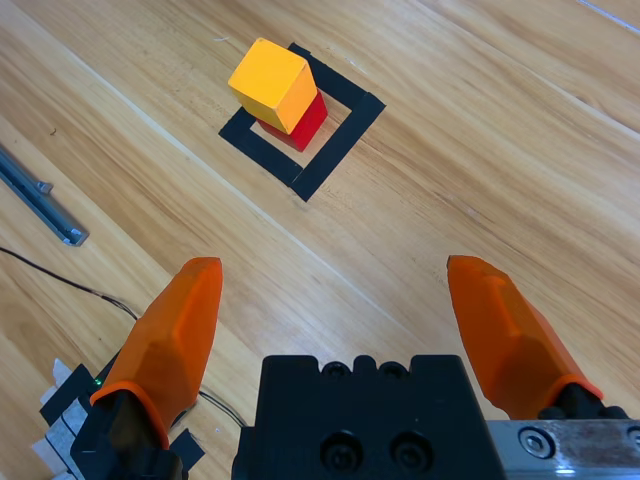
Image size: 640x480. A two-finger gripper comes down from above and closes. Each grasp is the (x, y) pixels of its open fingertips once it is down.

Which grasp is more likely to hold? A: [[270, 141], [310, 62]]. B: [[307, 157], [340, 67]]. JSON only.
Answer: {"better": "A", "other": "slips"}

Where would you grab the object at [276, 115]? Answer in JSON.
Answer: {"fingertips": [[243, 138], [311, 53]]}

